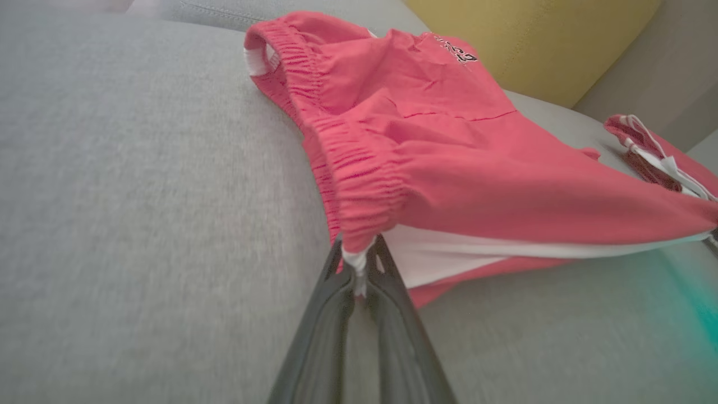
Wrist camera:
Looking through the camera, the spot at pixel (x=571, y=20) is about 19 inches away.
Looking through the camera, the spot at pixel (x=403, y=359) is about 2 inches away.
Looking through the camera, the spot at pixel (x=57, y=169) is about 5 inches away.
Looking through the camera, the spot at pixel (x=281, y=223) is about 5 inches away.
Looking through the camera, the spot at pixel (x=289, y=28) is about 6 inches away.
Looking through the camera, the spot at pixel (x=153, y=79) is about 7 inches away.
